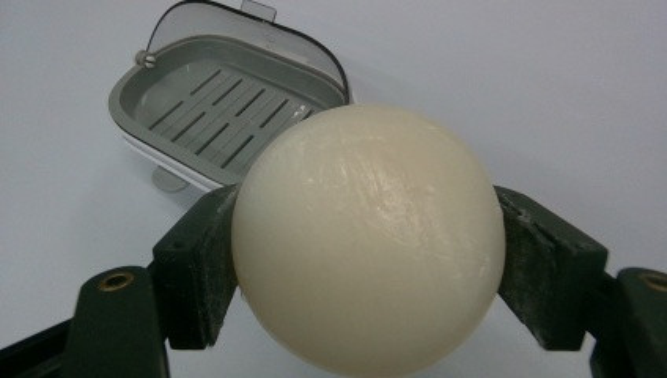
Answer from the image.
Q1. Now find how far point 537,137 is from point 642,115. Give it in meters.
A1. About 0.06 metres

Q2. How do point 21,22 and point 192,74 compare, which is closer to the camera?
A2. Point 192,74

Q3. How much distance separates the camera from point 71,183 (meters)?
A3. About 0.23 metres

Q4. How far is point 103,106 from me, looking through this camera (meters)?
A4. About 0.25 metres

